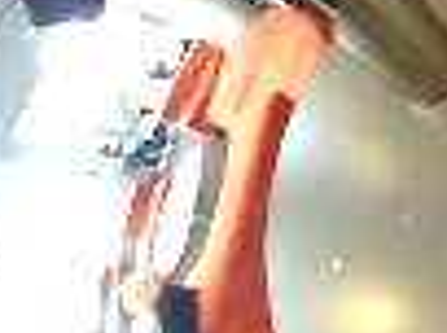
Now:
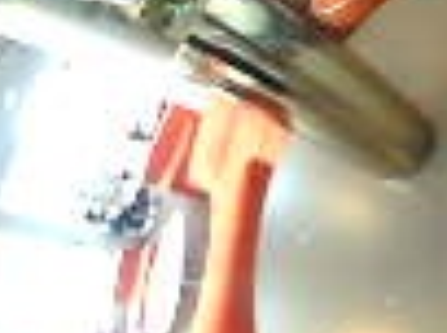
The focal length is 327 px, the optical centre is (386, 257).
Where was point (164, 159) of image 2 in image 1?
[184, 96]
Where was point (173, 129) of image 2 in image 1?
[195, 66]
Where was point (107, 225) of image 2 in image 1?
[122, 159]
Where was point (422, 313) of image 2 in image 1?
[438, 240]
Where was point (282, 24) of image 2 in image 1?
out of view
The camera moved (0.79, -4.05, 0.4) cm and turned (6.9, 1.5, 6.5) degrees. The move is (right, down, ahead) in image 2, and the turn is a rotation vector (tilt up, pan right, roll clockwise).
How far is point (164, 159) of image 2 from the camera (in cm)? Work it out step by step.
Same point in image 1: (184, 96)
Lens distortion: too large to triangulate
Estimated depth ≈ 265.6 cm
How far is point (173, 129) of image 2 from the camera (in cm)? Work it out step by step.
Same point in image 1: (195, 66)
Lens distortion: too large to triangulate
Estimated depth ≈ 260.1 cm
